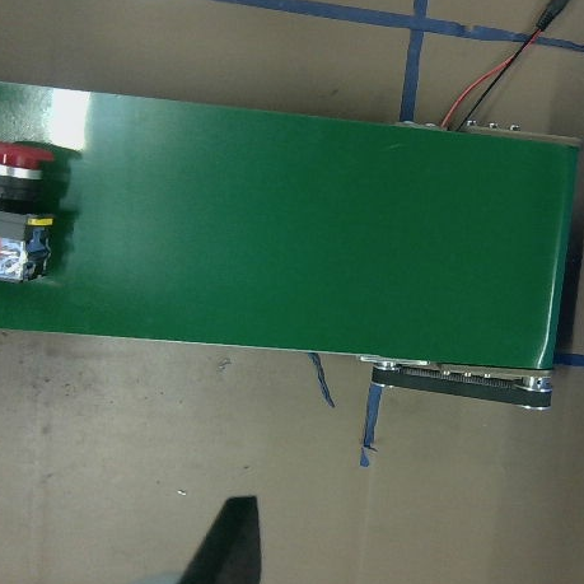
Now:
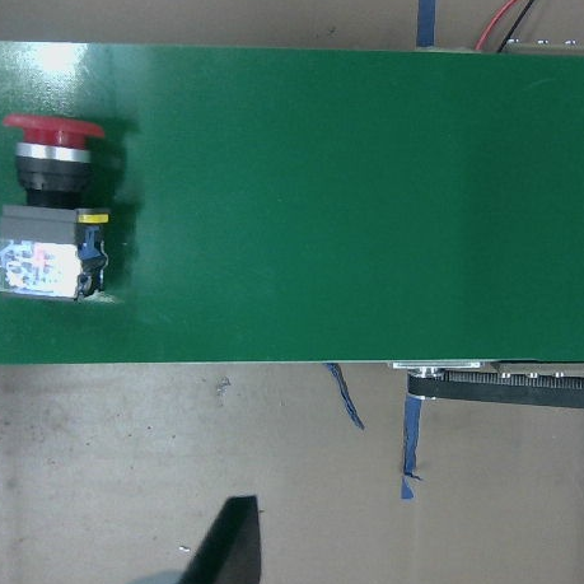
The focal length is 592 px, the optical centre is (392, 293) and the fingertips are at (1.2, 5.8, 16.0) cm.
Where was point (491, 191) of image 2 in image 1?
[441, 233]
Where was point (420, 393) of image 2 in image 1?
[381, 382]
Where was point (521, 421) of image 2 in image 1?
[459, 411]
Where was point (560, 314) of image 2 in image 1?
[490, 330]
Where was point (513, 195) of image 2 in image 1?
[458, 237]
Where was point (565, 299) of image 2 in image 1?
[494, 318]
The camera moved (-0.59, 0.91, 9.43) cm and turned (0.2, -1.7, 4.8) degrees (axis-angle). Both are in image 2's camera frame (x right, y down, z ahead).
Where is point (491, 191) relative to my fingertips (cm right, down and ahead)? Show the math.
In image 1: (441, 233)
Lens distortion: small
With the camera's turn undone = (441, 233) rotated by (-0.2, 1.7, -4.8) degrees = (454, 230)
Parallax in y = 230 − 191 = 39 px
Pixels from centre = 230 − 293 = -63 px
Depth = (focal length × move down − pixels from centre × move ahead) / parallax = (592 × 0.91 − (-63) × 9.43) / 39 = (538.72 − (-594.09)) / 39 = 1132.81 / 39 = 29.0 cm
Right of the camera = (x − centre x) × depth / focal length = (491 − 392) × 29.0 / 592 = 4.8 cm
Down from the camera = (y − centre y) × depth / focal length = (191 − 293) × 29.0 / 592 = -5.0 cm
Offset = (right, down, depth) − fingertips = (4.8, -5.0, 29.0) − (1.2, 5.8, 16.0) = (3.6, -10.8, 13.0) cm
Between the fingers? no
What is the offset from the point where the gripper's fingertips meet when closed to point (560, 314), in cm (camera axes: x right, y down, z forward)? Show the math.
In image 1: (490, 330)
Lens distortion: small
With the camera's turn undone = (490, 330) rotated by (-0.2, 1.7, -4.8) degrees = (511, 323)
Parallax in x = 511 − 560 = -49 px
Pixels from centre = 511 − 392 = 119 px
Depth = (focal length × move right − pixels from centre × move ahead) / parallax = (592 × (-0.59) − 119 × 9.43) / (-49) = (-349.28 − 1122.17) / (-49) = -1471.45 / (-49) = 30.0 cm
Right of the camera = (x − centre x) × depth / focal length = (560 − 392) × 30.0 / 592 = 8.5 cm
Down from the camera = (y − centre y) × depth / focal length = (314 − 293) × 30.0 / 592 = 1.1 cm
Offset = (right, down, depth) − fingertips = (8.5, 1.1, 30.0) − (1.2, 5.8, 16.0) = (7.3, -4.7, 14.0) cm
Between the fingers? no
